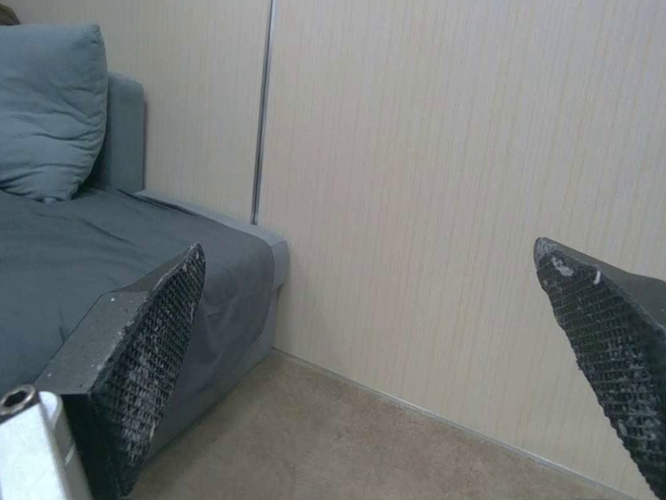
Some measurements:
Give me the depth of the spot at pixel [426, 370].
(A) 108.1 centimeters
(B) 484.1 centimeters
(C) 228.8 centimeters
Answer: (A)
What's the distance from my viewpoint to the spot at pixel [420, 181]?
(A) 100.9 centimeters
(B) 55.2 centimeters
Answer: (A)
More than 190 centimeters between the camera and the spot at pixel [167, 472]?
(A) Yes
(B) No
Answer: (B)
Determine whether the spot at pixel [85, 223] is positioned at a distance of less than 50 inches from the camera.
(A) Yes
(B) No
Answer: (A)
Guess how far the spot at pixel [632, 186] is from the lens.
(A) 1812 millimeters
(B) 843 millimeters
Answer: (B)
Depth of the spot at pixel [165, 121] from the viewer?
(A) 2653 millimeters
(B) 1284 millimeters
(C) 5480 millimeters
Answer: (B)
